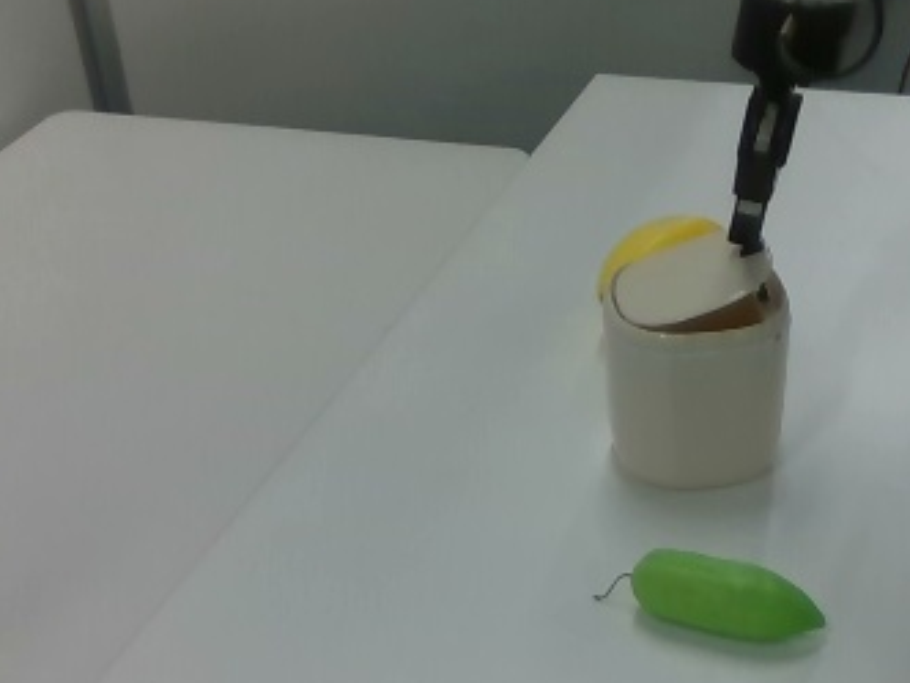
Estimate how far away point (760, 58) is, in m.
1.098
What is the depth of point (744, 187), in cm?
114.9
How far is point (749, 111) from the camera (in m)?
1.133
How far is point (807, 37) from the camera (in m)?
1.082
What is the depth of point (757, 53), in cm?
109.8
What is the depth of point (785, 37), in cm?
108.4
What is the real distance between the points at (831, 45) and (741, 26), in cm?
6.1
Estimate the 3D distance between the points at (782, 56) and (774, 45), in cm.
0.9
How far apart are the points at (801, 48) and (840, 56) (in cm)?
3.5
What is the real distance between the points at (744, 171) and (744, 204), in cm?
4.9
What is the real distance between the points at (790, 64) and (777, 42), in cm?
1.7
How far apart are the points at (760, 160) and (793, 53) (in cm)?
7.1
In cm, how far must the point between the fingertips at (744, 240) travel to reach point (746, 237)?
1.5
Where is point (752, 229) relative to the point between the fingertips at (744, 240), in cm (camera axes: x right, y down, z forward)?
0.3, -0.4, -2.0
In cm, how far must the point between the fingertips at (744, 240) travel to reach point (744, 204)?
3.5
